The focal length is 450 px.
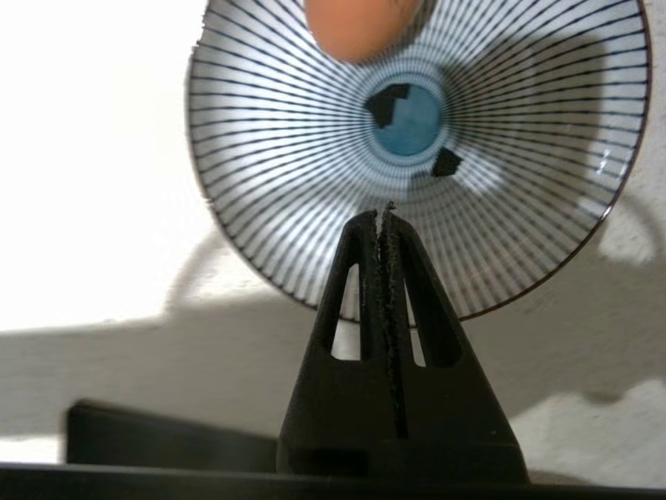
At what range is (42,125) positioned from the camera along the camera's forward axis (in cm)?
20.6

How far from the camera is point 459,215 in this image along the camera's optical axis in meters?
0.211

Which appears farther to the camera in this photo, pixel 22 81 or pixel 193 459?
pixel 193 459

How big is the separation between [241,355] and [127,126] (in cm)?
13.0

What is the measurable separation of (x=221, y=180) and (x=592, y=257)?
18.9 cm

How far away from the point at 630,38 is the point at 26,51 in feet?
0.810

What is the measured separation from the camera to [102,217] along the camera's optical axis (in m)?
0.221

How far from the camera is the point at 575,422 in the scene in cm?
27.0

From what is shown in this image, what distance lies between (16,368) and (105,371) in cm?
5.1

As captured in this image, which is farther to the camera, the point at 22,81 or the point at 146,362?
the point at 146,362

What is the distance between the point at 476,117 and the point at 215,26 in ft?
0.377

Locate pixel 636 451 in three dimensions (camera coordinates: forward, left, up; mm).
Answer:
(278, -189, -126)

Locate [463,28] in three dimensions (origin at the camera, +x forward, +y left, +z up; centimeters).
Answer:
(18.7, -5.4, 9.2)

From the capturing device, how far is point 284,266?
0.205m

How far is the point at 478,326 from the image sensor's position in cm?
24.6

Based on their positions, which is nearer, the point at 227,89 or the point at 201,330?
the point at 227,89

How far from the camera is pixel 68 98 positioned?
20.2 centimetres

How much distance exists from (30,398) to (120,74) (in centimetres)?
19.4

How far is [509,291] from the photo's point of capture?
0.204 m

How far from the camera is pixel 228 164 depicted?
0.193 m

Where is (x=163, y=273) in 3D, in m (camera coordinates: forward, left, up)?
(0.232, 0.088, -0.012)
